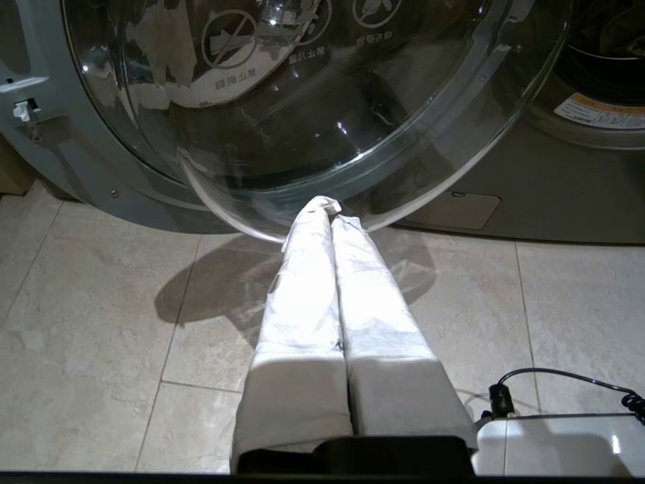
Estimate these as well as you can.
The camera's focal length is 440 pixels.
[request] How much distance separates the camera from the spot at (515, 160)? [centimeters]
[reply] 76.7 cm
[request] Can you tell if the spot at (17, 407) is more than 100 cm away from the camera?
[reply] no
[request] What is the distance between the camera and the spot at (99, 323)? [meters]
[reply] 0.823 m
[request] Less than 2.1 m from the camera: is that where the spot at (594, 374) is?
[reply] yes
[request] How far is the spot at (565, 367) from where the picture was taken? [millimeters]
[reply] 837 mm
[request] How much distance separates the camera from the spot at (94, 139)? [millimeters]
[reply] 344 mm
